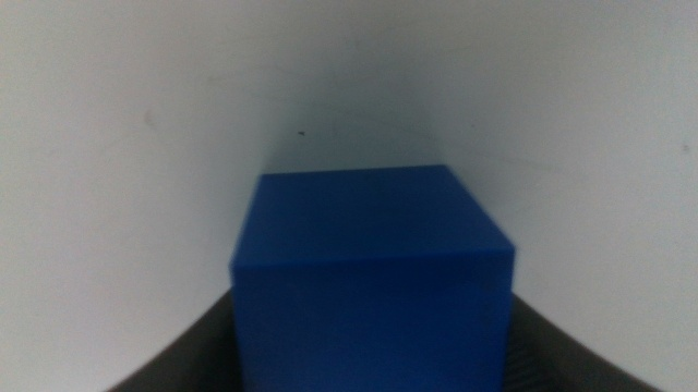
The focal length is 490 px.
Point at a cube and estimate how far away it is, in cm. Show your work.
Position in the image: (372, 265)
Opposite edges: (232, 278), (510, 278)
Size in pixels = 510 - 232 = 278 px
True size ≈ 5.3 cm
Depth = focal length * true size / size in pixels = 490 * 5.3 / 278 = 9.3 cm
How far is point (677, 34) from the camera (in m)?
0.13
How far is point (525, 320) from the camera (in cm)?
9.5
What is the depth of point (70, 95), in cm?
12.7
